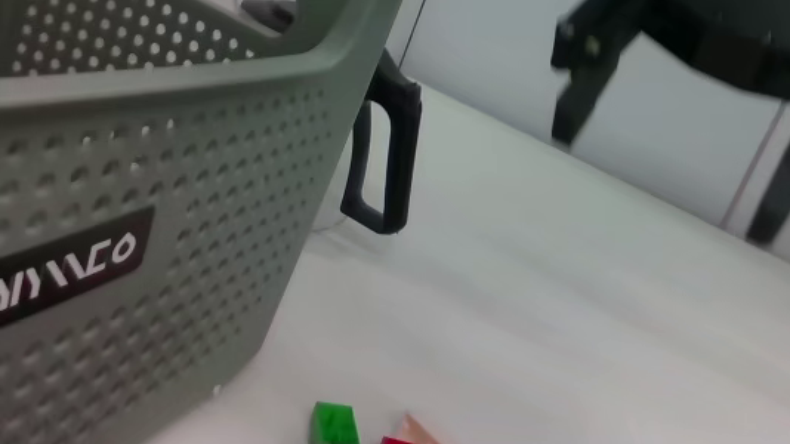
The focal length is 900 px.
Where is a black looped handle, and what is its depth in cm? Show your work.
Pixel: (392, 92)
Opposite edges: (372, 230), (396, 66)
Apparent size = √((396 − 372)² + (230 − 66)²) = 166 px
Actual size ≈ 10.0 cm
Distance from the camera = focal length × actual size / apparent size = 900 × 10.0 / 166 = 54.2 cm
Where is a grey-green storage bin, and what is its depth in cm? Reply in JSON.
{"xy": [172, 135], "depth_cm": 24.7}
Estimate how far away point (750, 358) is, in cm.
62.4
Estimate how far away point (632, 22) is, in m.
0.352
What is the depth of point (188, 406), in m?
0.345
